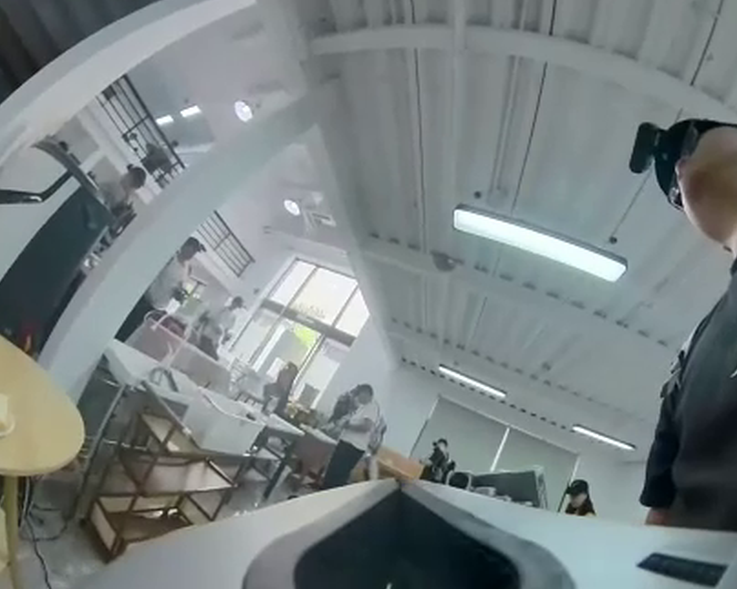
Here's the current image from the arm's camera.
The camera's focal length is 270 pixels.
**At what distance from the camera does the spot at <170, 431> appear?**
794 millimetres

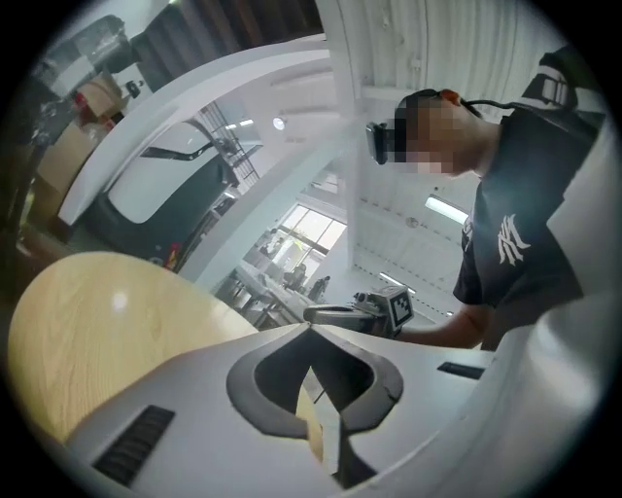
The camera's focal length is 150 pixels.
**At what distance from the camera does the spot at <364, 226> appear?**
3105 millimetres

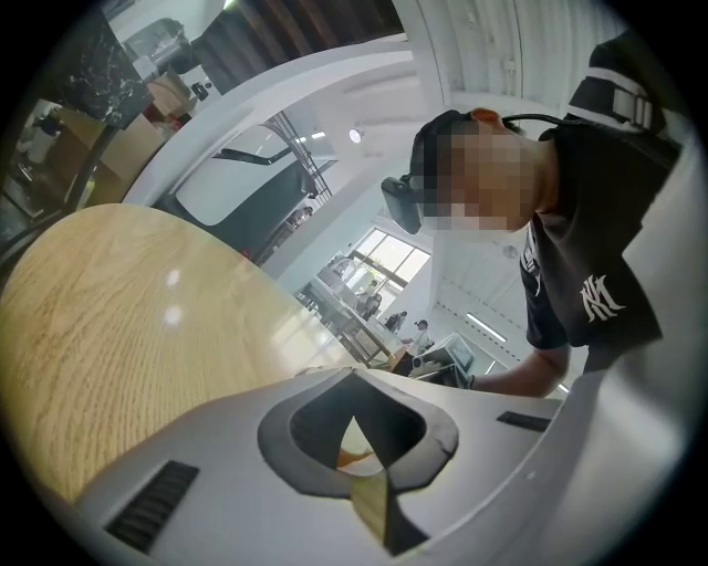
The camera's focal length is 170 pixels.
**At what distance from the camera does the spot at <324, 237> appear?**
889 millimetres

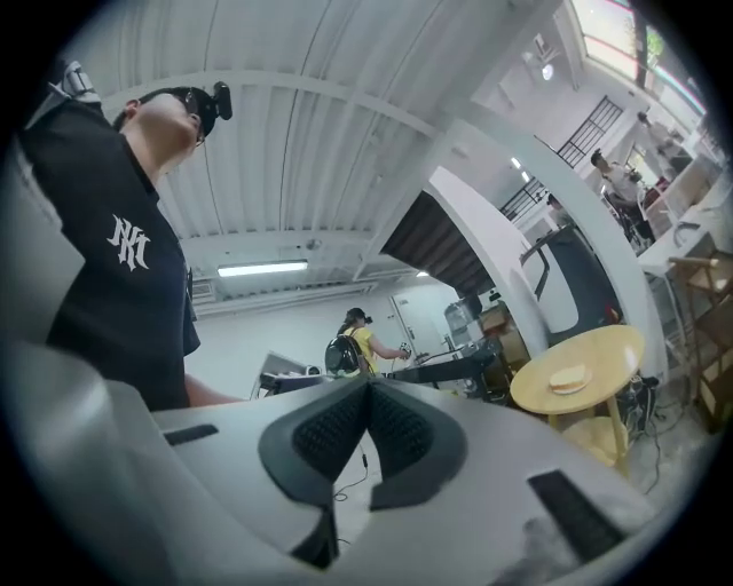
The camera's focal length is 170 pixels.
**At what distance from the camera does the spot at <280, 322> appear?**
2987 millimetres

